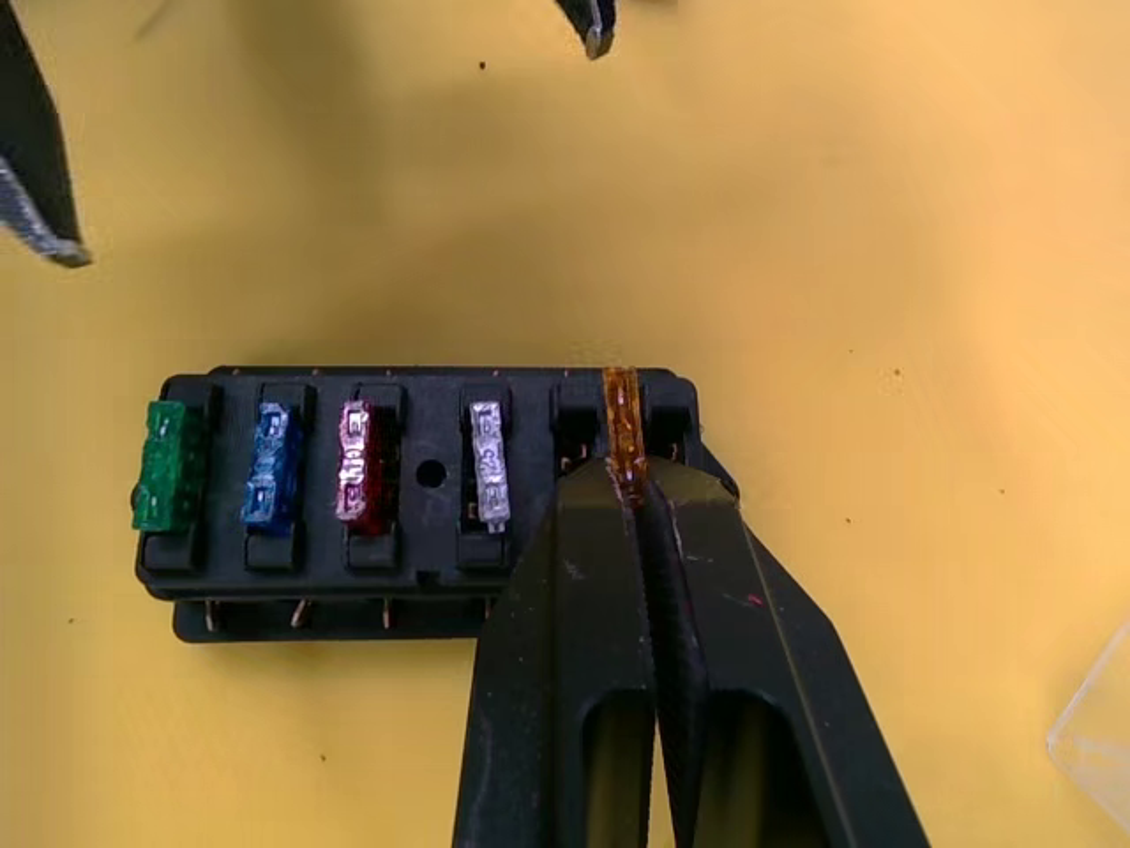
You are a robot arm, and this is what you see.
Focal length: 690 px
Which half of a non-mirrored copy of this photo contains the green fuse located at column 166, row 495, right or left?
left
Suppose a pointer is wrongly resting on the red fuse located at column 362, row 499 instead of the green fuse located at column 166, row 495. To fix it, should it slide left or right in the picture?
left
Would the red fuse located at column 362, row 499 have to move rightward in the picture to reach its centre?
yes
